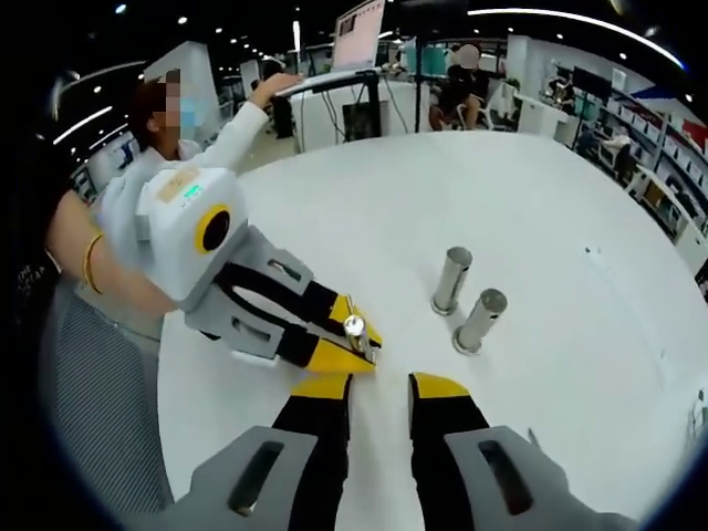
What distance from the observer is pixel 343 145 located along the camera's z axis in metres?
0.48

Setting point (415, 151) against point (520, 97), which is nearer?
point (415, 151)

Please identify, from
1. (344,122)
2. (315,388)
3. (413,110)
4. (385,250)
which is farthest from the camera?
(344,122)

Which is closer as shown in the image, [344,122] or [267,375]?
[267,375]

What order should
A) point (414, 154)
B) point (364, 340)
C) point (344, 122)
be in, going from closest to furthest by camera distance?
1. point (364, 340)
2. point (414, 154)
3. point (344, 122)

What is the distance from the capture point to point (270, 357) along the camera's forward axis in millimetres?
124

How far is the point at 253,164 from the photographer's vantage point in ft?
7.82

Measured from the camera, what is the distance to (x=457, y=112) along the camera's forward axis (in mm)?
1714

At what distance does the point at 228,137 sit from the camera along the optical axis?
37.8cm

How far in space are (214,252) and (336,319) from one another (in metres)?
0.09

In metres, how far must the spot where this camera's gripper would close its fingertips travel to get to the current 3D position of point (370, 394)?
0.05

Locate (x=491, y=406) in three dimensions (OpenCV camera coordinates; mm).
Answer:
(95, 106, 140)

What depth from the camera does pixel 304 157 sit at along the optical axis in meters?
0.45

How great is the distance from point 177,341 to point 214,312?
15.0 cm

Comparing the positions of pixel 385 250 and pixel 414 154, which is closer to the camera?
pixel 385 250

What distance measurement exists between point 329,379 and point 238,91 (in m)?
5.18

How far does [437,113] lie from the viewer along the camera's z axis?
5.998 feet

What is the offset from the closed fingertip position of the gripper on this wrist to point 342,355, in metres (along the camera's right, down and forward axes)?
(-0.021, -0.007, 0.016)

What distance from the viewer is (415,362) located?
0.17m

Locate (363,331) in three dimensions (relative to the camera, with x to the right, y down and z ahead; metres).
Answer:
(-0.003, 0.035, 0.128)

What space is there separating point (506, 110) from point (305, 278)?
3730 mm

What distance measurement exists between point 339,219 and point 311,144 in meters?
1.85

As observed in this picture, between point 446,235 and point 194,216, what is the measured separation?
0.25m

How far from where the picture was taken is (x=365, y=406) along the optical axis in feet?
0.50

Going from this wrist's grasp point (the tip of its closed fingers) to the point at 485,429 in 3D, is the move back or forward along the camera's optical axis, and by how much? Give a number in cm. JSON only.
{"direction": "back", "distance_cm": 7.7}

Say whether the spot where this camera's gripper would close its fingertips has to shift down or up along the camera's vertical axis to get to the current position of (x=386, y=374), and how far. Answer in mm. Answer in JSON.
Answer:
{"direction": "down", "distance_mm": 20}

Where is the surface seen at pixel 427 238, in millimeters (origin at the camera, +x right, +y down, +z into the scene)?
(67, -35, 262)
